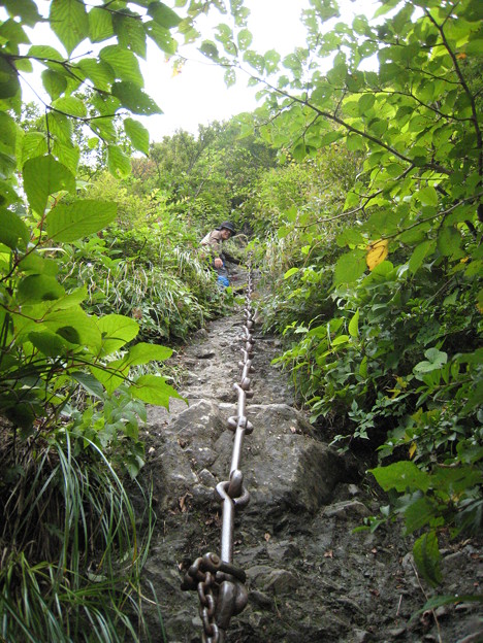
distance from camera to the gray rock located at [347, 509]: 6.1 ft
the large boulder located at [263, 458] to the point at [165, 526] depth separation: 1.2 ft
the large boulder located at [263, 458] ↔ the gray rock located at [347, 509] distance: 1.3 ft
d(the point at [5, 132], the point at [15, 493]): 3.2 ft
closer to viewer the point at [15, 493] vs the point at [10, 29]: The point at [10, 29]
